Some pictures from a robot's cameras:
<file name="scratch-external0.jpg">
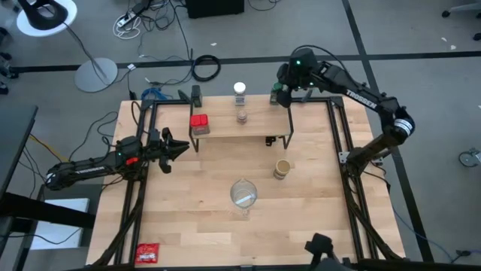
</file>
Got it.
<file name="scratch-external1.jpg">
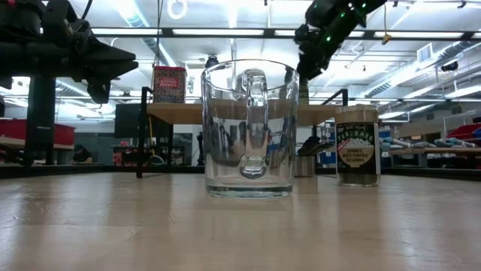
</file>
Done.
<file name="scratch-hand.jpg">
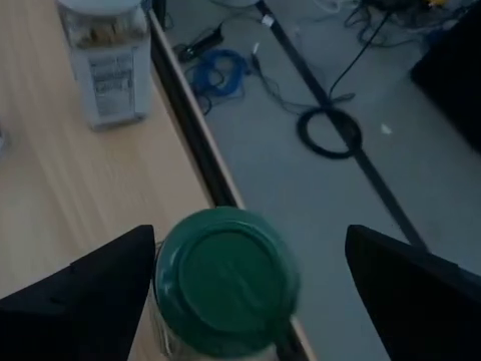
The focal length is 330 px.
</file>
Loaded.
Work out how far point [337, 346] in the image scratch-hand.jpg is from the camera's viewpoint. 1135 mm
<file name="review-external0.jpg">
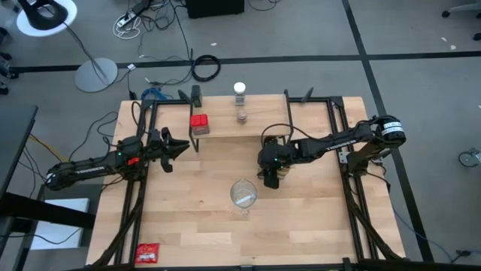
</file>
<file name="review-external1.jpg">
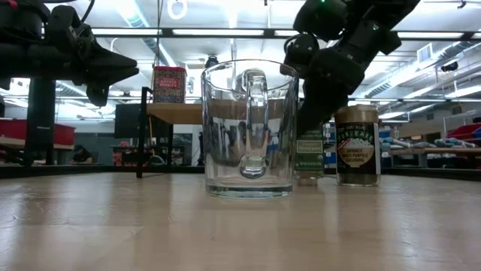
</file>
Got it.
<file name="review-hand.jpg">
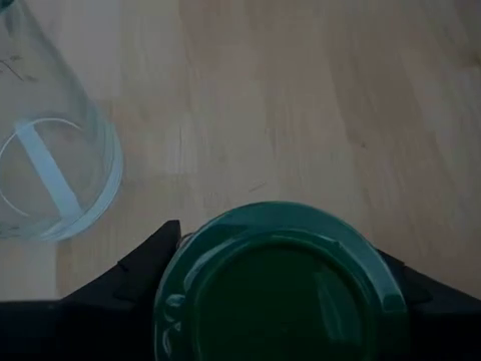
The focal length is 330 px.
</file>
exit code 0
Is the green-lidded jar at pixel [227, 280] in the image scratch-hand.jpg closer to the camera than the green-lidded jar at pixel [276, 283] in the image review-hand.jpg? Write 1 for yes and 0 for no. 0
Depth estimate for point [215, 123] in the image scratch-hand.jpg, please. 1377 mm
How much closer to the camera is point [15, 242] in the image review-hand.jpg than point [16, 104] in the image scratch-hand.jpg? 35 mm
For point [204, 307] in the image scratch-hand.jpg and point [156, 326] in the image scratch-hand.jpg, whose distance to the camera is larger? Point [156, 326] in the image scratch-hand.jpg
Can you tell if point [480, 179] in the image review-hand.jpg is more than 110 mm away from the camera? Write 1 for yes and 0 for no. 1
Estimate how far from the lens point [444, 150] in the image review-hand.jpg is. 187 mm
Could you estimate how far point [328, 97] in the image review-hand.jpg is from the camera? 199 mm
